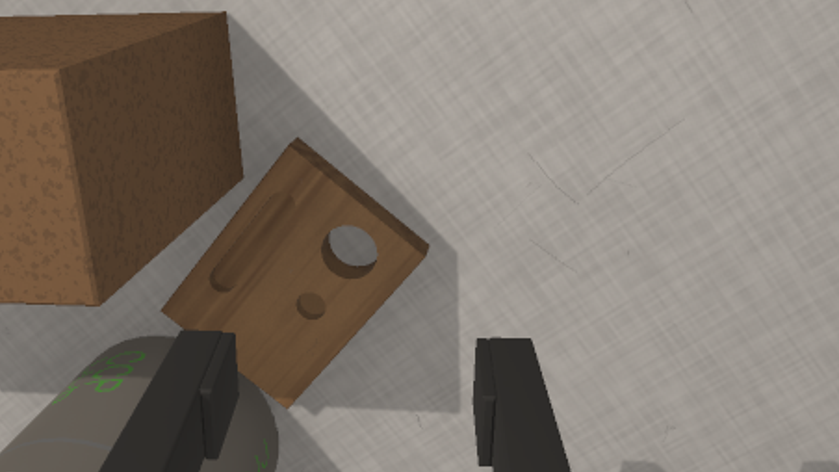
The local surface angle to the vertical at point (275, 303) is 90°.
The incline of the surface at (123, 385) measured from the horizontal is 90°.
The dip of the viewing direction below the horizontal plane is 68°.
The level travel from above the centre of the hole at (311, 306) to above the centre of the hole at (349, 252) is 1 inch.
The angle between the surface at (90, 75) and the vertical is 0°.
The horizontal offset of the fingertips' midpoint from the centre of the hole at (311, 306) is 2 inches.
